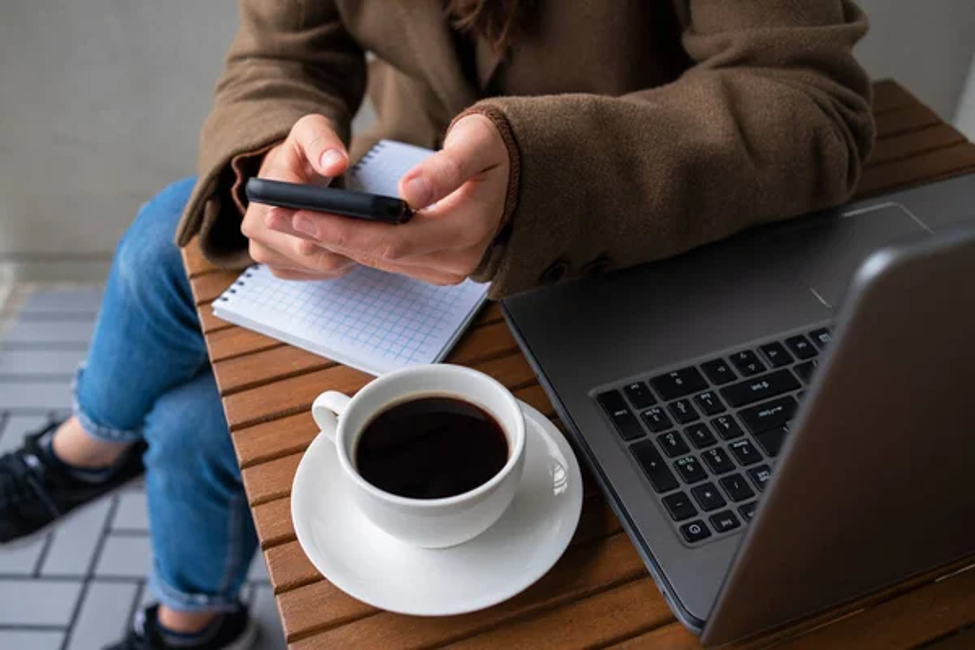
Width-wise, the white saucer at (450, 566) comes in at 145 mm.
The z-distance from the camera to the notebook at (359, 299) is 862 mm.
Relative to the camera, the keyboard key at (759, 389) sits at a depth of 761 mm.
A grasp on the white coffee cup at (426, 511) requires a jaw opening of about 96 mm.
